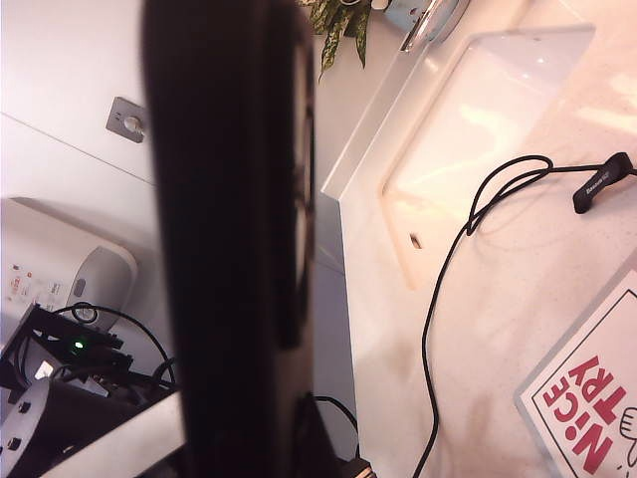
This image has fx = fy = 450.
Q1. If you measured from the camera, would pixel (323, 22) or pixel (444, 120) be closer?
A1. pixel (444, 120)

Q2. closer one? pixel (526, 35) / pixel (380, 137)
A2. pixel (526, 35)

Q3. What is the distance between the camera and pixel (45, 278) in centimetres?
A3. 105.4

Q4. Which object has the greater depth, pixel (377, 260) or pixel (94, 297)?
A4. pixel (94, 297)

